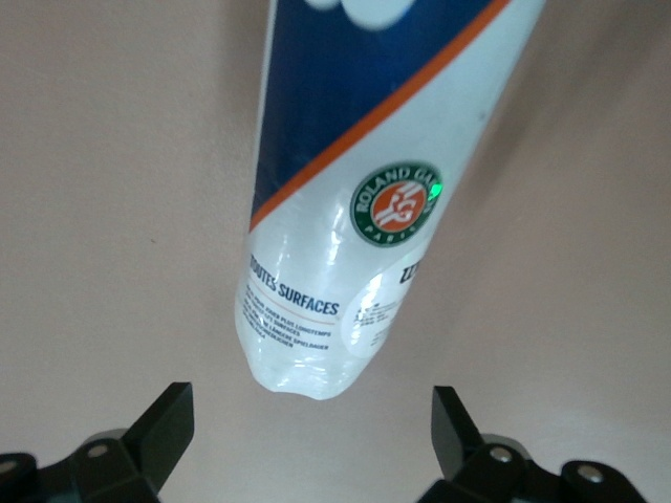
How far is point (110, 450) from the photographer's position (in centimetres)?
10.4

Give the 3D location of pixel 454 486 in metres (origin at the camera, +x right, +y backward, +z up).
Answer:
(0.024, -0.085, -0.049)

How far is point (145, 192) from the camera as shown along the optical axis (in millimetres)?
208

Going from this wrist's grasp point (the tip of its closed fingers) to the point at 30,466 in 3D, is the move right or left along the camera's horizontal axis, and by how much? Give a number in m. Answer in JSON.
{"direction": "left", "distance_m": 0.064}

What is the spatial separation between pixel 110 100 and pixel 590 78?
203 mm

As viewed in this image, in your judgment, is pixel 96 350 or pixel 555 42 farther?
pixel 96 350

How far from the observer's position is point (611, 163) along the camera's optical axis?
0.599 ft

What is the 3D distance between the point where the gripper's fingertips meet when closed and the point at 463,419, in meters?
0.065

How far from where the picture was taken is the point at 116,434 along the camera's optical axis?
1.216ft

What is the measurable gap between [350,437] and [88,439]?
24.9 cm

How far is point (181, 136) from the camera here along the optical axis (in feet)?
0.615

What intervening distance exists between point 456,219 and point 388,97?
119 millimetres

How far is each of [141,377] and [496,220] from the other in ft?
0.930

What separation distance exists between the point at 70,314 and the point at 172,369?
0.261 ft

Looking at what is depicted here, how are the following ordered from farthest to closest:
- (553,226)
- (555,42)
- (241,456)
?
(241,456), (553,226), (555,42)

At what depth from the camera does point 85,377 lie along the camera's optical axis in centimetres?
32.1

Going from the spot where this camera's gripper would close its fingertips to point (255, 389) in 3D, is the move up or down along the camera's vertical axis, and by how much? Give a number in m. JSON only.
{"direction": "down", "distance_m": 0.042}

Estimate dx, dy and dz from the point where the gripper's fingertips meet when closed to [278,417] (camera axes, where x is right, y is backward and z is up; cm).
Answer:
(-4.1, -17.7, -7.4)

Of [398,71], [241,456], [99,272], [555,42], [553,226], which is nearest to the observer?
[398,71]

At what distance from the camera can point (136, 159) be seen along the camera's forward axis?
0.644ft

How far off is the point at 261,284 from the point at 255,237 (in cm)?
1.9

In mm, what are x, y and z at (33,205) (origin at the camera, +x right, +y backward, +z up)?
(-165, -218, 27)

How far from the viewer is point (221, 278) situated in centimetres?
24.3

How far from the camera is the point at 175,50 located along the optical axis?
164 millimetres

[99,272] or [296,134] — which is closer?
[296,134]

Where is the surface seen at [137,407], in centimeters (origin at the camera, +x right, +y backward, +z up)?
(-17.3, -34.6, -13.0)
